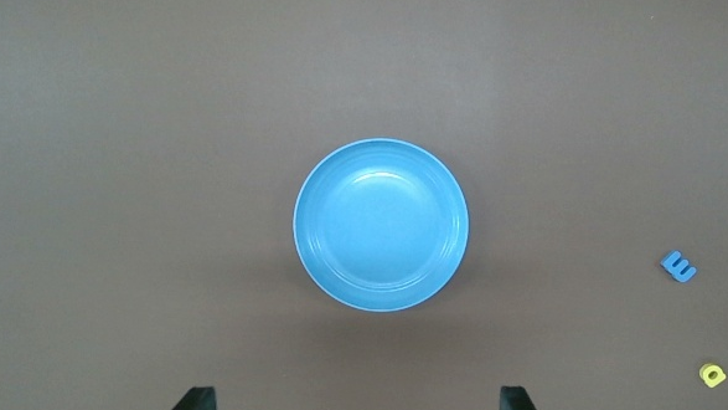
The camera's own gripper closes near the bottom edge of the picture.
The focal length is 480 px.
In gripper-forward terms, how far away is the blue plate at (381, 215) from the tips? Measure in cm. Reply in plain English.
The approach depth from the fingertips to the blue plate at (381, 215) is about 39.9 cm.
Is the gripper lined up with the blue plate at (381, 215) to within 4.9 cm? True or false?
true
